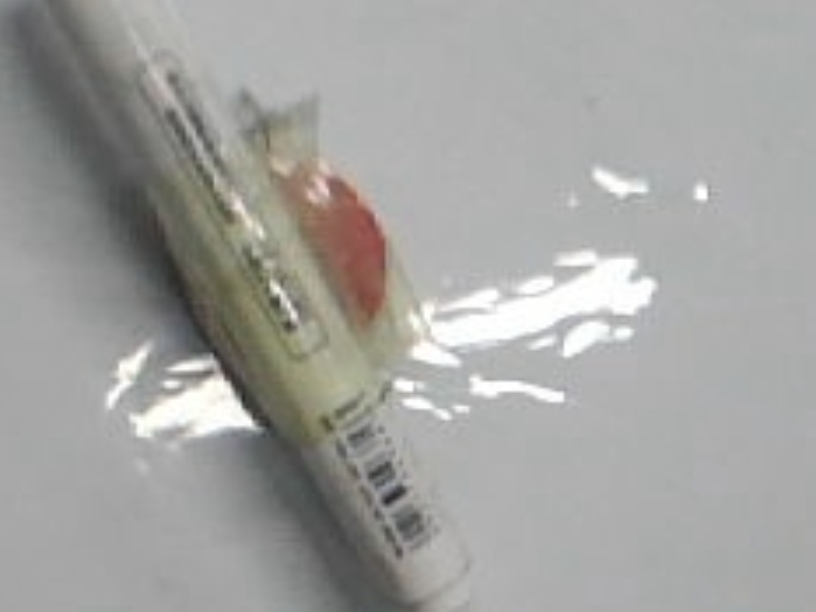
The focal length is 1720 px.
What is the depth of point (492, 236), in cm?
26.3
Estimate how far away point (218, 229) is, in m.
0.229
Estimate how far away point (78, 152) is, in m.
0.251
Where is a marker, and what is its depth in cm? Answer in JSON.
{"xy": [267, 309], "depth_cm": 23.2}
